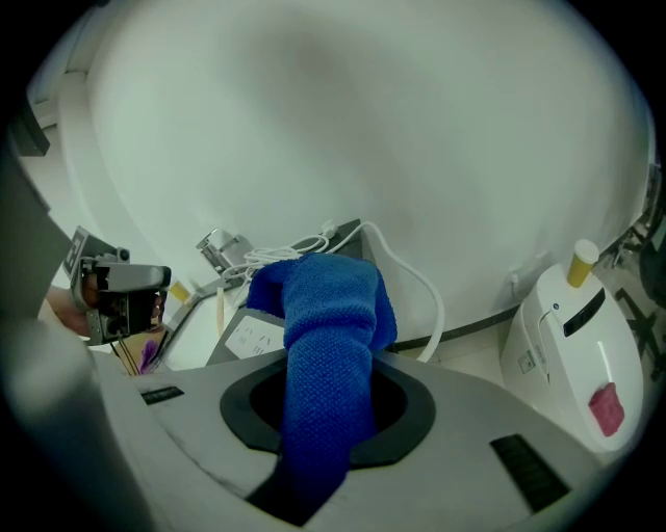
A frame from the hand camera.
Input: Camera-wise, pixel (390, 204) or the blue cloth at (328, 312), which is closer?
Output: blue cloth at (328, 312)
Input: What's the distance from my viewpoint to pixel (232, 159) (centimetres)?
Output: 39.6
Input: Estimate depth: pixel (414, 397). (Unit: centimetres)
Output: 4.6
